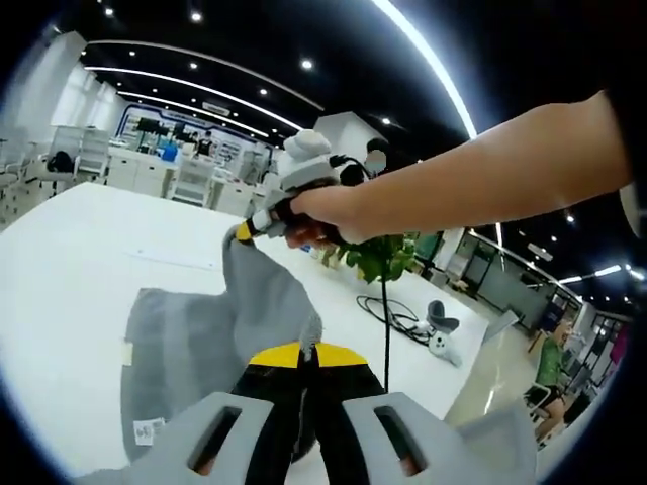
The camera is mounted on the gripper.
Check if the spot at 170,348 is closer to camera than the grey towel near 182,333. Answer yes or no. yes
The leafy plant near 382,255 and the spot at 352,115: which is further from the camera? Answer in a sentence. It would be the spot at 352,115.
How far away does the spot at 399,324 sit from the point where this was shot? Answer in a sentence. I'd estimate 62.3 cm.
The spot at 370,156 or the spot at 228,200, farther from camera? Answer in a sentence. That would be the spot at 228,200.
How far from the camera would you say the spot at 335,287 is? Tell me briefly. Maybe 74.8 cm.
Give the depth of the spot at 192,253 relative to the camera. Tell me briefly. Around 52.9 cm.
